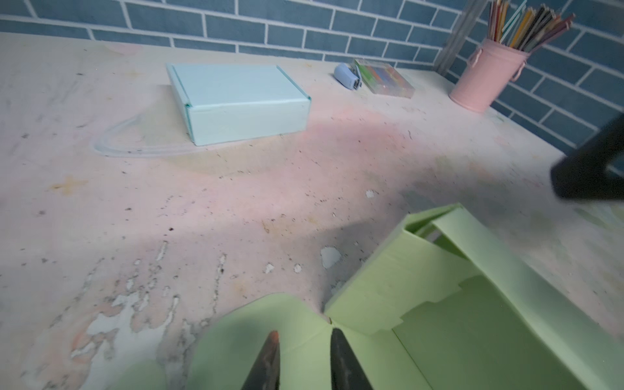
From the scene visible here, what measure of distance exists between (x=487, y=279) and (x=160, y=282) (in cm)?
18.7

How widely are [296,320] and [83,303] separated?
13.9 centimetres

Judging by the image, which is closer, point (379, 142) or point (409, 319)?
point (409, 319)

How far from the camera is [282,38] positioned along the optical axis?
0.50 meters

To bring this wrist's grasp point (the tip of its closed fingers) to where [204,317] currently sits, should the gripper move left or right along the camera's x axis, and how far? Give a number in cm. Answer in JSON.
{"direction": "left", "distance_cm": 6.6}

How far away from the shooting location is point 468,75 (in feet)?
1.67

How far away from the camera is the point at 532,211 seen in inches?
12.24

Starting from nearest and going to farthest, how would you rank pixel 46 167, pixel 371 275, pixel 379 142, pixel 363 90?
pixel 371 275 < pixel 46 167 < pixel 379 142 < pixel 363 90

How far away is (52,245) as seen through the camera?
0.519 ft

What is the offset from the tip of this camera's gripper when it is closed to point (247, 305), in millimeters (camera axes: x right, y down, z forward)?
(-40, 11, 64)

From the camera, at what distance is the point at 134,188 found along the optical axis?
202 mm

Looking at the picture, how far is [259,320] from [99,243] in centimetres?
13.4

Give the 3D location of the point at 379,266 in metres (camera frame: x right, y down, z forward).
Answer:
(0.038, 0.025, 0.110)

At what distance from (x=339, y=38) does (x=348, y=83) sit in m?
0.20

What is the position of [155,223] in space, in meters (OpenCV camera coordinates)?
(-0.125, 0.008, 0.184)

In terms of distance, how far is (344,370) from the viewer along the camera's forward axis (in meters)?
0.07

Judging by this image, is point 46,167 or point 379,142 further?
point 379,142

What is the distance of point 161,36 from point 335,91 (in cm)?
35.1

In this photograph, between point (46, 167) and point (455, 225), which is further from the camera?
point (46, 167)

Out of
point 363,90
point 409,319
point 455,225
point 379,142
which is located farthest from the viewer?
point 363,90

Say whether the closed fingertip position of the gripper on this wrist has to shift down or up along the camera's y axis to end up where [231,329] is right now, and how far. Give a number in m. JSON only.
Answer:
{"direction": "down", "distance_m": 0.022}

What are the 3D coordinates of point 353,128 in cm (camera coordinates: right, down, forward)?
(8.0, -12.7, 35.3)

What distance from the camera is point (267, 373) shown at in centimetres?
6.9

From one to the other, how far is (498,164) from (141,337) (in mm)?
522

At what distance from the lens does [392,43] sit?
61.9 cm

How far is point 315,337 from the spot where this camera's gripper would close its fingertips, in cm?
6.6

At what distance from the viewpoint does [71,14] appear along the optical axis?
36.4 cm
